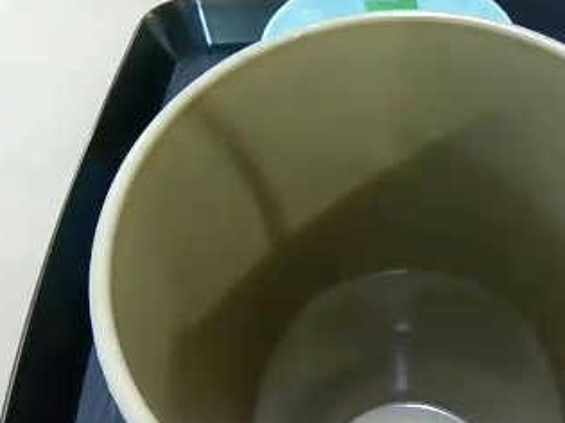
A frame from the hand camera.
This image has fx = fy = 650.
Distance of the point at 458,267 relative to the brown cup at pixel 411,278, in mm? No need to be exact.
13 mm
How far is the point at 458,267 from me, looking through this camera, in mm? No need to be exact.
158 mm
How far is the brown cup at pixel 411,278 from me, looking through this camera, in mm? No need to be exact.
165 mm
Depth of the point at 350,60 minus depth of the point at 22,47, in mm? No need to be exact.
-295 mm
